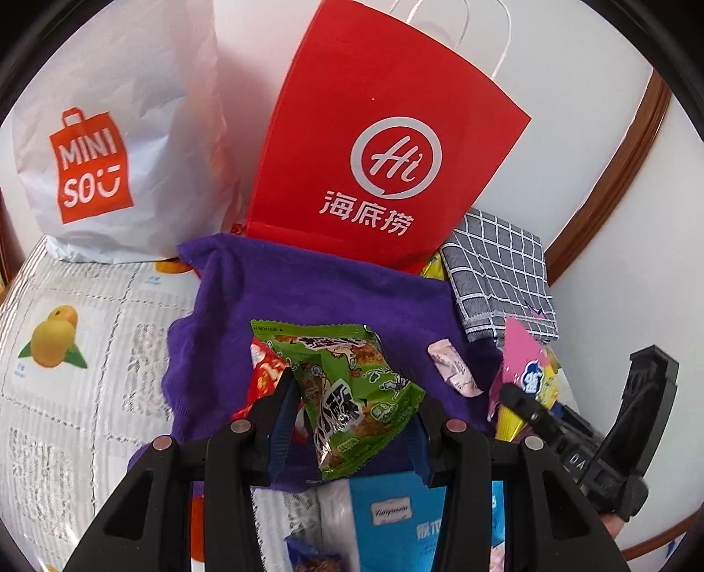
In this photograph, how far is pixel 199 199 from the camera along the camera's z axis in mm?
201

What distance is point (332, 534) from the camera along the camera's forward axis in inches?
5.07

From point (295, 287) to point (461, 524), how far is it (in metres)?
0.251

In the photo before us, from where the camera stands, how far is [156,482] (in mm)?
47

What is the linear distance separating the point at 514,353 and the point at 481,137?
7.86 inches

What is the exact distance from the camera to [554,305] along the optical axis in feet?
1.870

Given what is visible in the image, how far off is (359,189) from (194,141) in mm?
152

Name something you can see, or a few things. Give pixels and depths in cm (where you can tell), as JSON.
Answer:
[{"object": "fruit-print tablecloth", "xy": [66, 352]}, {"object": "blue pack", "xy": [396, 518], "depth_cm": 11.8}, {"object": "green snack packet", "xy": [347, 387], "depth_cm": 9.0}, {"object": "white MINISO bag", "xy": [105, 149]}, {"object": "small pale pink packet", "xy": [453, 362], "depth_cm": 26.9}, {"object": "purple towel", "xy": [307, 299], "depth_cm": 27.1}]

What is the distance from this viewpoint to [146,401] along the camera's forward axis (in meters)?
0.150

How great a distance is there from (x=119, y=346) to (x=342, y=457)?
200 mm

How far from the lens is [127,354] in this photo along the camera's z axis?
0.530 ft

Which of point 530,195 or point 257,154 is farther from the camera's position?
point 530,195

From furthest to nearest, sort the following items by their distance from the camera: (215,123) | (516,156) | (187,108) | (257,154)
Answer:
1. (516,156)
2. (257,154)
3. (215,123)
4. (187,108)

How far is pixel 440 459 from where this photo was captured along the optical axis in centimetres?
6.7

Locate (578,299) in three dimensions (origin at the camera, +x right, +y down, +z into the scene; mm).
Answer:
(590, -15, 503)

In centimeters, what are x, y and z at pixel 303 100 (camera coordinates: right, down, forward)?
(-3.3, -15.4, 15.8)

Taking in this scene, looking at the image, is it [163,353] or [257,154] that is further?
[257,154]

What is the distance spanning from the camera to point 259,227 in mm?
251
